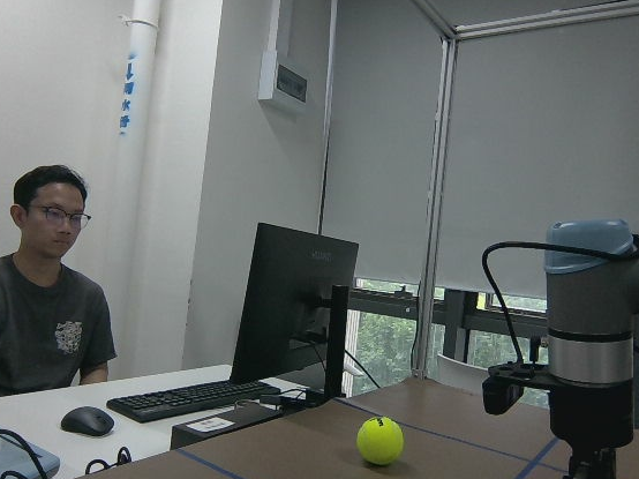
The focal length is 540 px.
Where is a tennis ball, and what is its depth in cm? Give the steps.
Pixel: (381, 441)
Edges: (356, 440), (403, 440)
Size in the image = 403 - 356 = 47 px
Physical size: about 6.7 cm
Depth = focal length * physical size / size in the image = 540 * 6.7 / 47 = 77.0 cm
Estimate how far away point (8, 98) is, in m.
2.225
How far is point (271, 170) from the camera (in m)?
2.734
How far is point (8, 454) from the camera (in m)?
0.846
